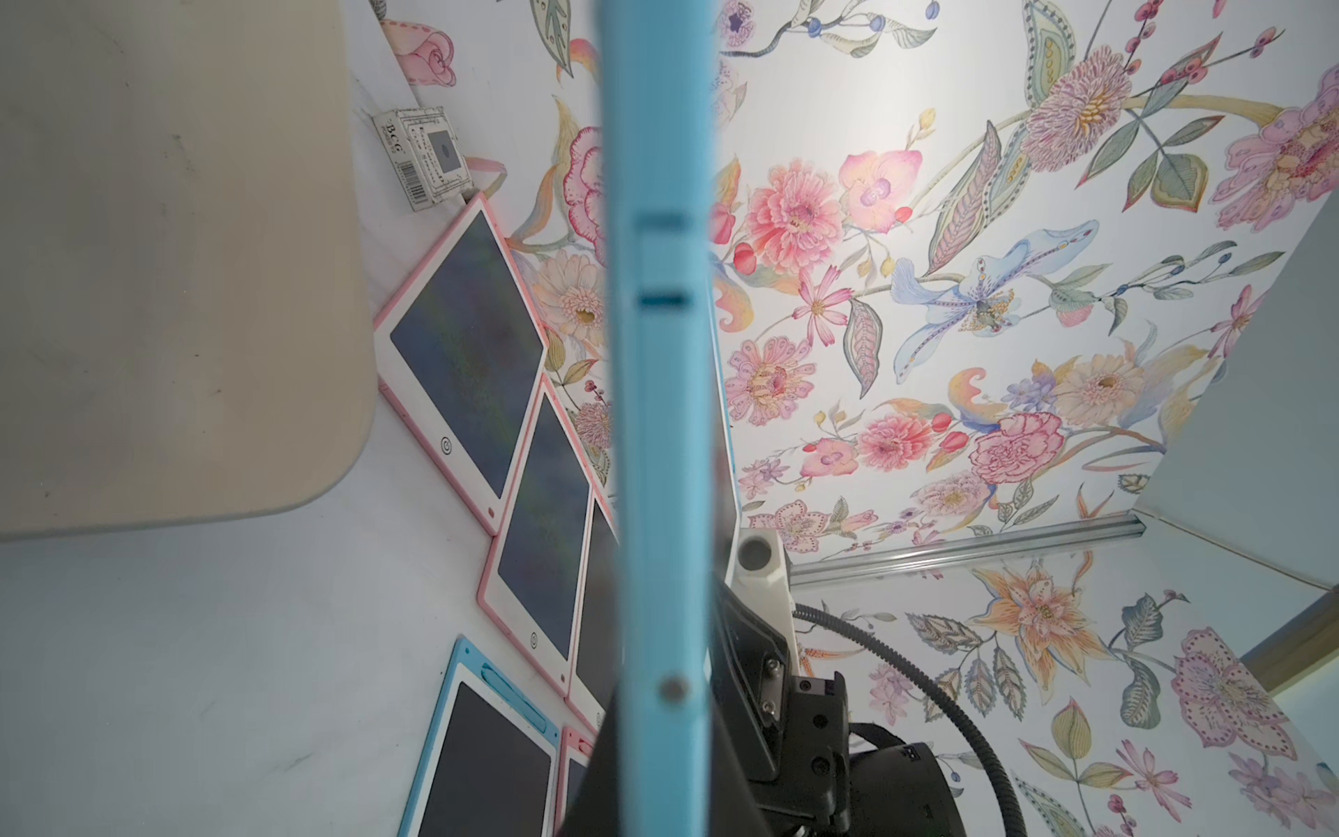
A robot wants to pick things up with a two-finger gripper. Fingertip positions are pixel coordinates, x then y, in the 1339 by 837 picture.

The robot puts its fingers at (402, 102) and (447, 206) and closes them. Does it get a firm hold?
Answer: Yes

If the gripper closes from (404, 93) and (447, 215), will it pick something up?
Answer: Yes

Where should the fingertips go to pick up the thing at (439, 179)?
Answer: [[402, 96], [450, 211]]

